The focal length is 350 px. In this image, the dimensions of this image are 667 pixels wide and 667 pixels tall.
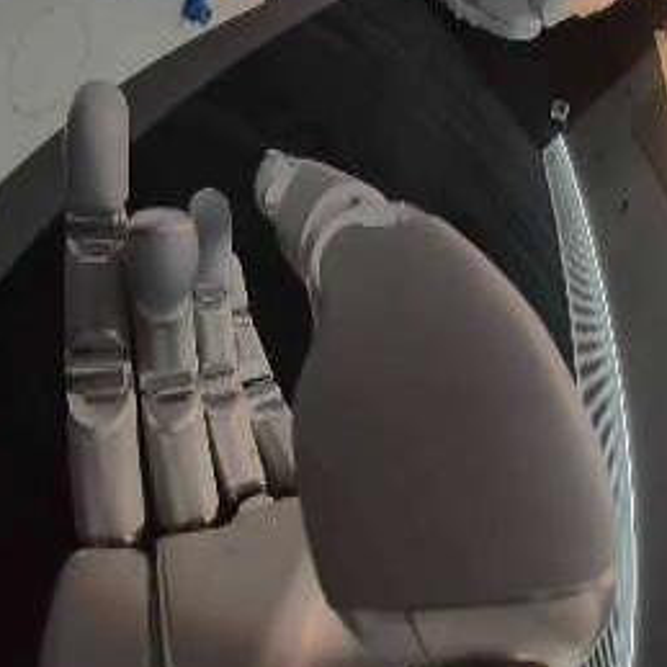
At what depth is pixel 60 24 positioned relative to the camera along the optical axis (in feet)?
0.42

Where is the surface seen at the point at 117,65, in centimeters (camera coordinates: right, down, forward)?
(-16.8, -16.1, 20.3)

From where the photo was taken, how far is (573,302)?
5.584ft

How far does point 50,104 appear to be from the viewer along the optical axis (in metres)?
0.16

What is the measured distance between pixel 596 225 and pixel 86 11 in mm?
2491

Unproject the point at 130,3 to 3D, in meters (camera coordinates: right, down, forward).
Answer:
(-0.143, -0.179, 0.170)

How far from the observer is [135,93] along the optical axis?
25.7cm

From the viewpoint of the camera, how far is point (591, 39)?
6.126ft

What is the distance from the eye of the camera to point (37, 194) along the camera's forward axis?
0.21m

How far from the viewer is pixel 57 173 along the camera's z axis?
22.1 cm

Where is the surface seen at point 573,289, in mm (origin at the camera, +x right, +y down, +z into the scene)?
(1400, -177, 1740)

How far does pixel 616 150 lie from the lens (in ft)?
6.00

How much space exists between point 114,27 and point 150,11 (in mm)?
38

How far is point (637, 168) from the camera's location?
1.63m
